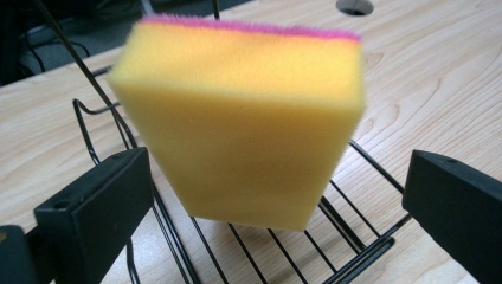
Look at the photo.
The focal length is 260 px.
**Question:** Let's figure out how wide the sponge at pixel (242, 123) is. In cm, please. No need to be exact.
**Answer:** around 7 centimetres

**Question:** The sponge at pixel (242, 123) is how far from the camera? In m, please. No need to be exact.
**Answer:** around 0.07 metres

